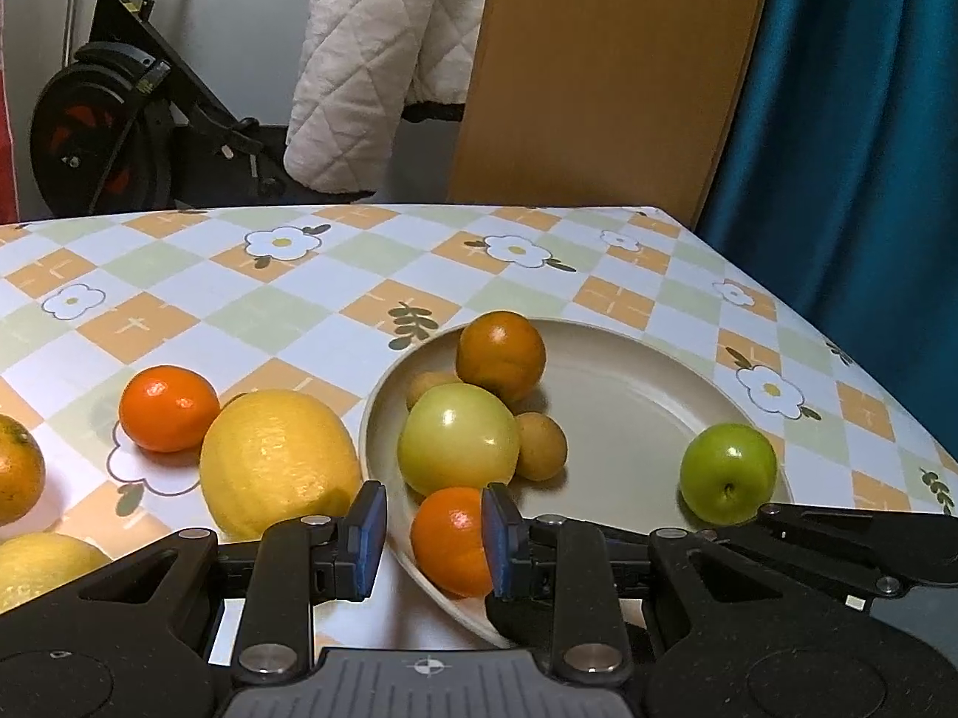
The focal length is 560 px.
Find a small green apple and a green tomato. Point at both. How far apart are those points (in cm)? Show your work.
Small green apple: at (728, 464), depth ~ 20.5 cm
Green tomato: at (462, 437), depth ~ 19.9 cm
Gap across the image ~ 11.4 cm
Depth gap = 20.5 - 19.9 = 0.6 cm
Straight-line distance = sqrt(gap across the image**2 + depth gap**2) = sqrt(11.4**2 + 0.6**2) = 11.4 cm
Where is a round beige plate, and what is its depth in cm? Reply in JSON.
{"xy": [625, 404], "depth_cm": 28.2}
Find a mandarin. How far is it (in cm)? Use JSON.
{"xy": [170, 407], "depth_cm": 20.6}
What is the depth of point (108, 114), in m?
0.95
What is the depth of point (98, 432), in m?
0.22
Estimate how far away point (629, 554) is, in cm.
9.7
